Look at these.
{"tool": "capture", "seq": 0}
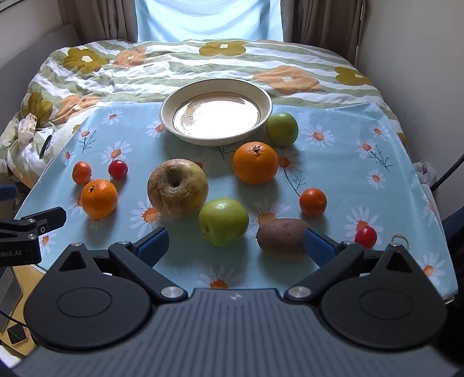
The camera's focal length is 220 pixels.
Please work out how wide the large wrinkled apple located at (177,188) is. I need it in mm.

72 mm.

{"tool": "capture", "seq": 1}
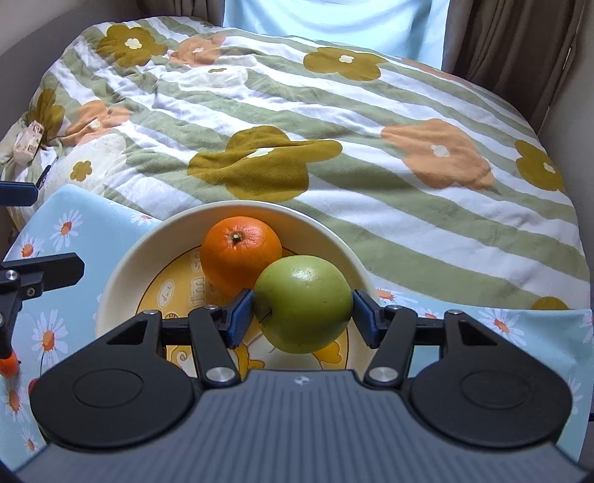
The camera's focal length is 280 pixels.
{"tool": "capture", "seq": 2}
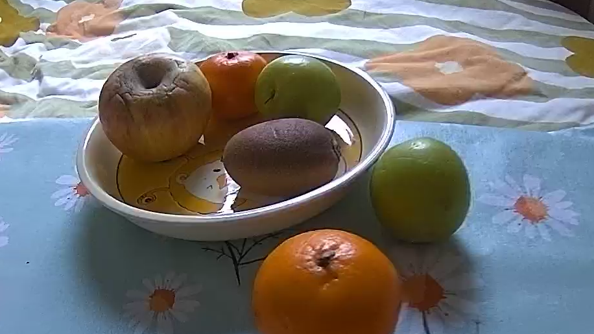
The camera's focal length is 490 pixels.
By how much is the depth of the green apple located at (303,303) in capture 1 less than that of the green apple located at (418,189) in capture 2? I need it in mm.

111 mm.

